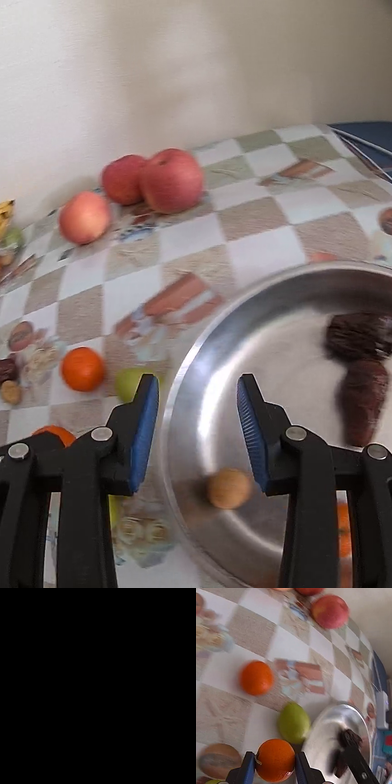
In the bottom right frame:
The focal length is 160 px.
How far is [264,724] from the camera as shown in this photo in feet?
0.595

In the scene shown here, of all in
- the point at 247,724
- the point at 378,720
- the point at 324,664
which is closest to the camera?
the point at 247,724

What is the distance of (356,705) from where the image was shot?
332 mm

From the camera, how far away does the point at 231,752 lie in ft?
0.479

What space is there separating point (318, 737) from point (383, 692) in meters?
0.334

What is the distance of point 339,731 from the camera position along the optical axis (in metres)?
0.278

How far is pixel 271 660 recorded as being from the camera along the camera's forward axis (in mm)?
207

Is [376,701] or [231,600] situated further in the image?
[376,701]

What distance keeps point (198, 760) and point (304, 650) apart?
0.213 metres

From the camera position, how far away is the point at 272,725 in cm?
18.8

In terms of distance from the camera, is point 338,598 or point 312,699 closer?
point 312,699

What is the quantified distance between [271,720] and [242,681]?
0.206ft

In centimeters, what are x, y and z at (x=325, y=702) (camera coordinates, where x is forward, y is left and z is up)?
(26.1, -5.3, -2.7)

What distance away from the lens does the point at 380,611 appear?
1.316 ft

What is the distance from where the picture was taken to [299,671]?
0.769 ft

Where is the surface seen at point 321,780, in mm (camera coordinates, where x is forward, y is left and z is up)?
(83, -19, -57)

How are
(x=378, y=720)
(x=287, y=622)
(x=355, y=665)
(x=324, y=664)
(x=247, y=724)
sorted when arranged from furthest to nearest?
(x=378, y=720), (x=355, y=665), (x=324, y=664), (x=287, y=622), (x=247, y=724)

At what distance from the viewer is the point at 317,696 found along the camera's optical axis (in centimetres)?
25.0

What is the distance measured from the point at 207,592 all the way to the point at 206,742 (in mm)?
194

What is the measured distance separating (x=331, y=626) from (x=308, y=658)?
0.106 metres

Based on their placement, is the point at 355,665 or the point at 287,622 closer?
the point at 287,622

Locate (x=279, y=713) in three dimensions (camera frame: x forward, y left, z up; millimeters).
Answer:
(199, 19, -35)

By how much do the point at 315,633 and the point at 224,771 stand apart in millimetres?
269
